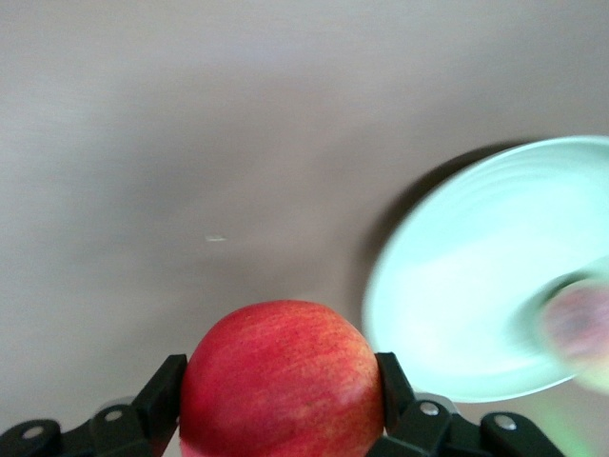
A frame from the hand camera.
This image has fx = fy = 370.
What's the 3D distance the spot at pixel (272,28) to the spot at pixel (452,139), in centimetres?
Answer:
12.7 centimetres
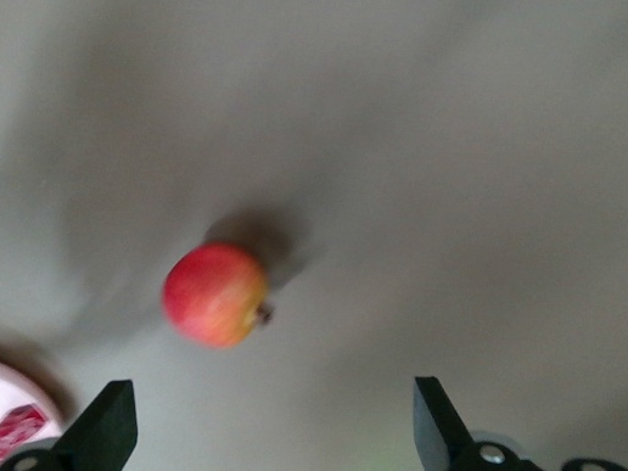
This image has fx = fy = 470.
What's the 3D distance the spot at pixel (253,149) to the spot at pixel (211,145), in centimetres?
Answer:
3.2 centimetres
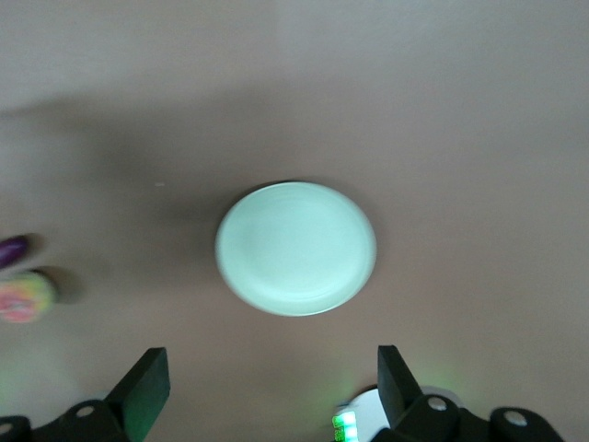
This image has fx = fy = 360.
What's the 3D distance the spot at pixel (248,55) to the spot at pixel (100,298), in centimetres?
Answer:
46.8 centimetres
